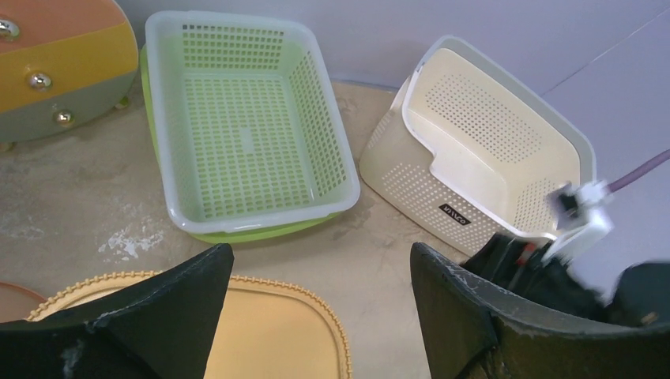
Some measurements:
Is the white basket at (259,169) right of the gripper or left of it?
left
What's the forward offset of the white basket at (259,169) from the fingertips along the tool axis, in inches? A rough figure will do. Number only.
13
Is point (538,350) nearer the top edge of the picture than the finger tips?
no
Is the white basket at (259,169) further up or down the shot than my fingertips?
up
